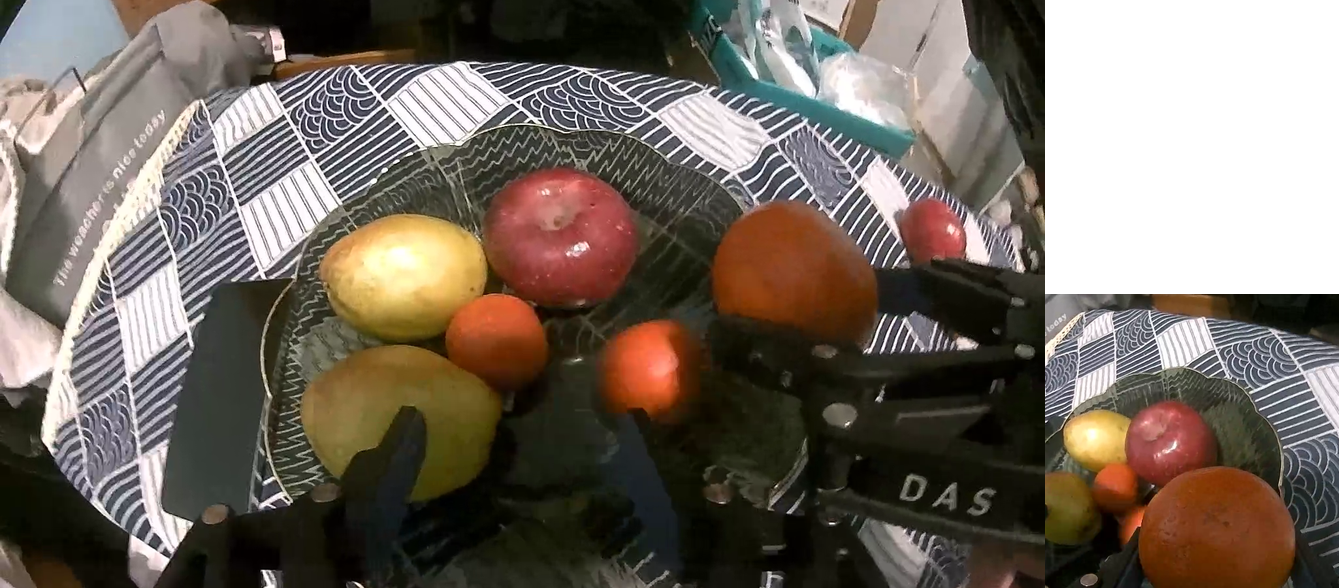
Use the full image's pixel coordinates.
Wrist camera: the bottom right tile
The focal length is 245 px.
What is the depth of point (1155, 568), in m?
0.086
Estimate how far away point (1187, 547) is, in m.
0.082
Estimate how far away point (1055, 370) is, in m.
0.329
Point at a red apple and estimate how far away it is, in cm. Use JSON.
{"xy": [1170, 445], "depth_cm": 16.9}
